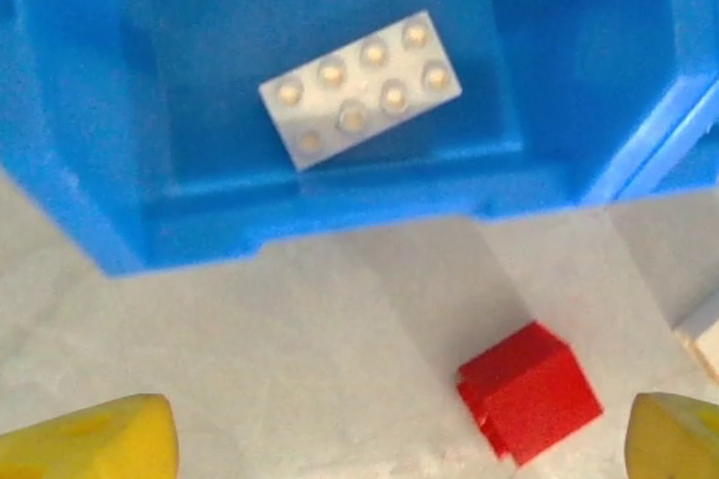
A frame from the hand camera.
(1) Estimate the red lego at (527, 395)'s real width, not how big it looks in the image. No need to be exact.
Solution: About 43mm
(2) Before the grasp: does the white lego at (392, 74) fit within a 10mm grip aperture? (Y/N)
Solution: N
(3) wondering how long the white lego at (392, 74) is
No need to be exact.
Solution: About 64mm
